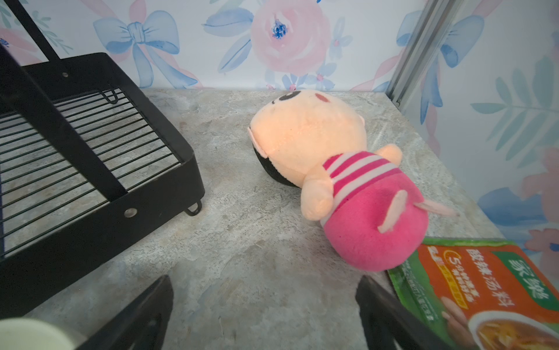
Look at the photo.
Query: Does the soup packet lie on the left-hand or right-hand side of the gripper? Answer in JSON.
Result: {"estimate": "right"}
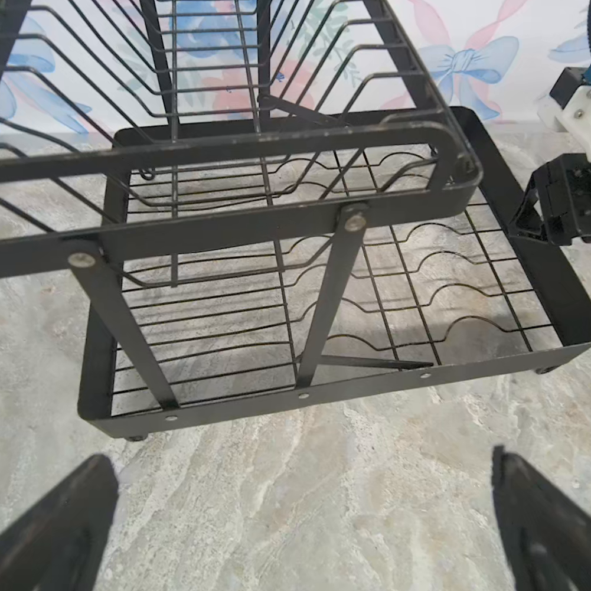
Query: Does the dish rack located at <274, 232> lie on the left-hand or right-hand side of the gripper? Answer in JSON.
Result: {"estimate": "left"}
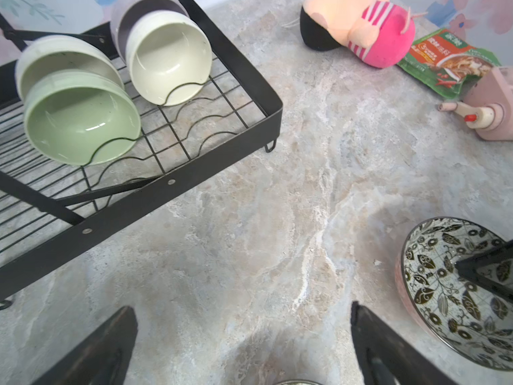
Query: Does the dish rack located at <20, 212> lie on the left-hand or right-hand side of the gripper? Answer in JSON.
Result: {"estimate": "left"}
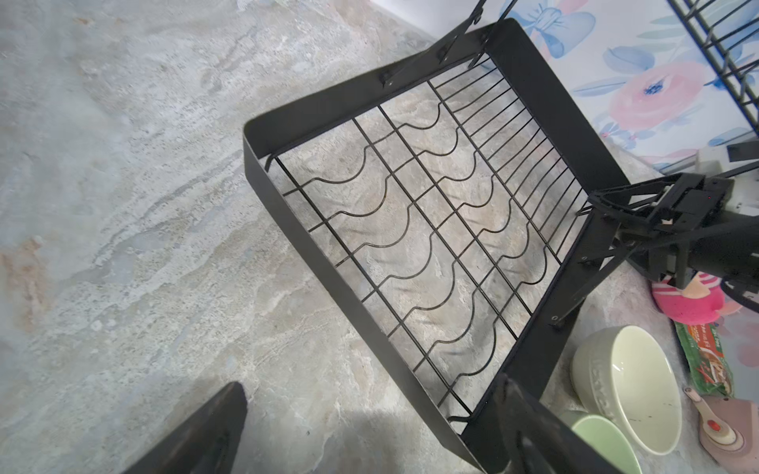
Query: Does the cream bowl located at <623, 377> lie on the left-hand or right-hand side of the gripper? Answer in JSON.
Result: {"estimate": "right"}
